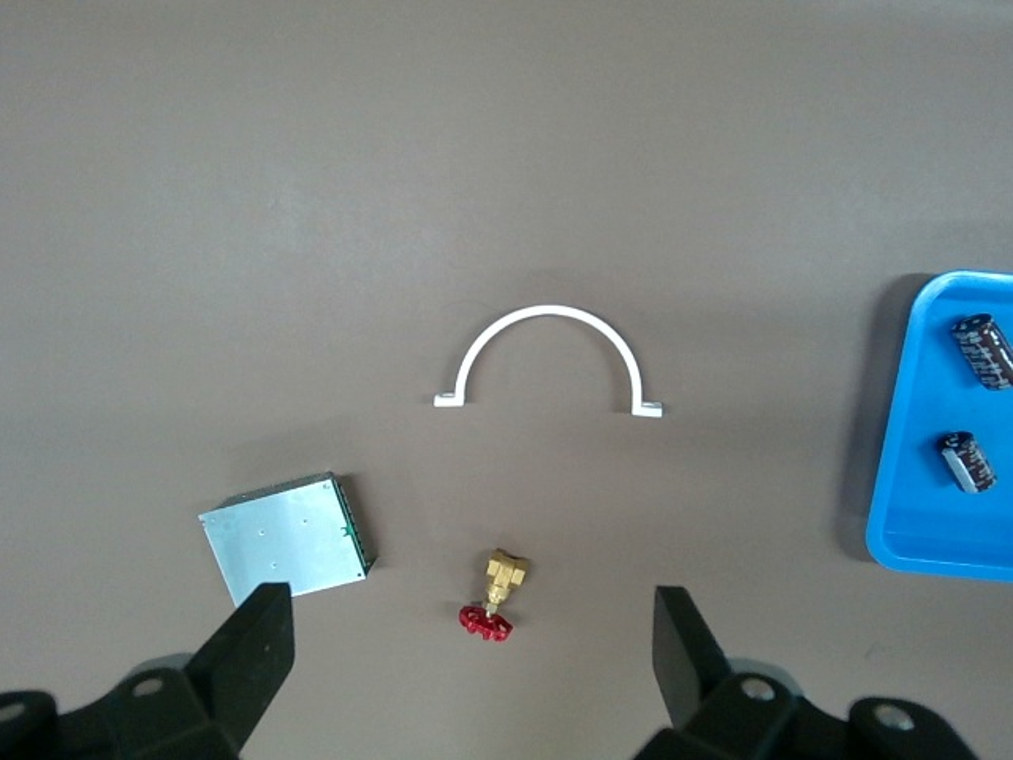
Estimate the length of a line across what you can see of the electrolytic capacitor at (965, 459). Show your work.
True span ≈ 5.3 cm
Edges: (950, 433), (983, 490)
Span in the image = sqrt((983 - 950)^2 + (490 - 433)^2) = 66 px
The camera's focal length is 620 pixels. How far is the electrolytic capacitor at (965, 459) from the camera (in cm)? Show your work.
Depth = focal length * true span / span in the image = 620 * 5.3 / 66 = 49.8 cm
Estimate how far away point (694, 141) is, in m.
0.51
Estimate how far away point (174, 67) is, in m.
0.51
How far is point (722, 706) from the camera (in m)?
0.10
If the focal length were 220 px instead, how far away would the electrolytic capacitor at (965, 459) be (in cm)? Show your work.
Depth = focal length * true span / span in the image = 220 * 5.3 / 66 = 17.7 cm
